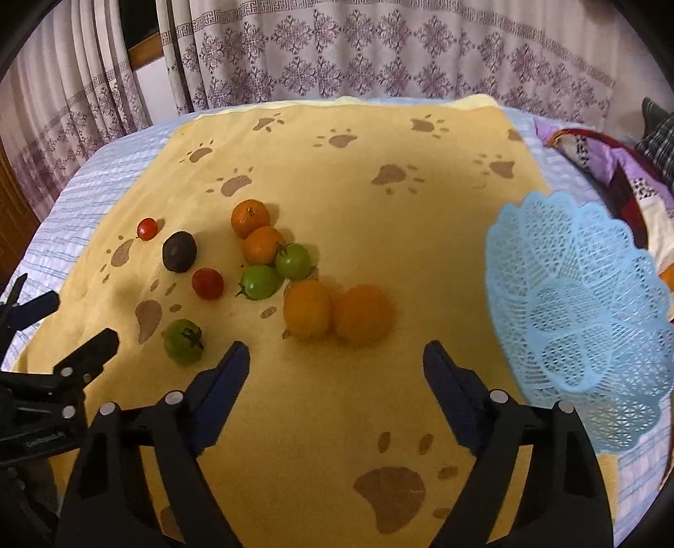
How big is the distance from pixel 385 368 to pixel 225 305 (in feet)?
0.442

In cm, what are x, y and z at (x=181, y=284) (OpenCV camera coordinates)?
(-14.4, 0.8, 21.3)

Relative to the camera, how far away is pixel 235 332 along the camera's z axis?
0.608 feet

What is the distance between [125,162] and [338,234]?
573 millimetres

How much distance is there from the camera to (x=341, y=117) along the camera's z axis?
371mm

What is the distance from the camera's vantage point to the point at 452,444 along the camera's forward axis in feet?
0.393

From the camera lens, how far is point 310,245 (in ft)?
0.741

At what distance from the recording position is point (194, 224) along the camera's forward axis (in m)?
0.256

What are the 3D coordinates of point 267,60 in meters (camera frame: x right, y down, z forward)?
(-0.200, -0.645, 0.554)

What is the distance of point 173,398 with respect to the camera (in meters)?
0.068

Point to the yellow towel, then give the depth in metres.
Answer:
[337,177], 0.279 metres

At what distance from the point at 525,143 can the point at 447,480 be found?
0.440 m

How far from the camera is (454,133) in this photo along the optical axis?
0.317 m

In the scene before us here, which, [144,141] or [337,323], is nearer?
[337,323]

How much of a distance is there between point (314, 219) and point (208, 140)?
12.39 inches

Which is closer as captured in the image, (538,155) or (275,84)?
(538,155)

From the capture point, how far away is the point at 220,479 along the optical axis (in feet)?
0.383

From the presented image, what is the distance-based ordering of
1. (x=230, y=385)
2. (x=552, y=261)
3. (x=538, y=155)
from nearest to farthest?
(x=230, y=385)
(x=552, y=261)
(x=538, y=155)
